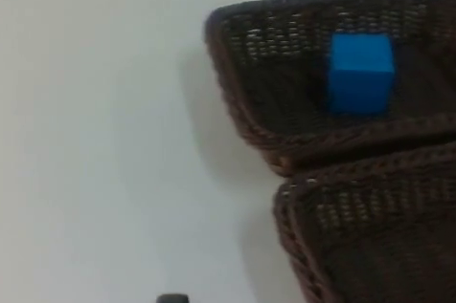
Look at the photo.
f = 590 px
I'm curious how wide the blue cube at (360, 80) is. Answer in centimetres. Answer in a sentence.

Width-wise, the blue cube at (360, 80) comes in at 5.3 cm.

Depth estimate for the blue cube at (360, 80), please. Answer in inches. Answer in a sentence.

The blue cube at (360, 80) has a depth from the camera of 19.8 in.

